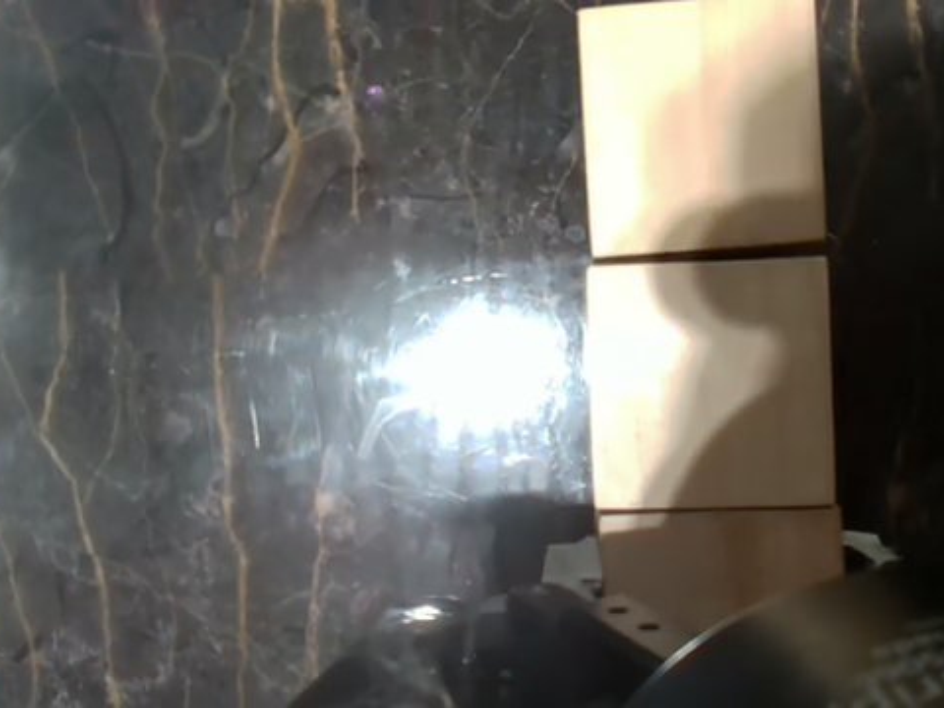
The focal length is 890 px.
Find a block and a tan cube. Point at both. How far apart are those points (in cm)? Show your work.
Block: at (703, 130), depth ~ 18.0 cm
Tan cube: at (699, 563), depth ~ 18.2 cm
Offset in the image plane ~ 8.8 cm
Depth offset = 18.2 - 18.0 = 0.2 cm
Distance = sqrt(offset in the image plane**2 + depth offset**2) = sqrt(8.8**2 + 0.2**2) = 8.8 cm
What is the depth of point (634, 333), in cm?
18.0
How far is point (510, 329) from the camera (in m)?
0.230
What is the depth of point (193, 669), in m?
0.234
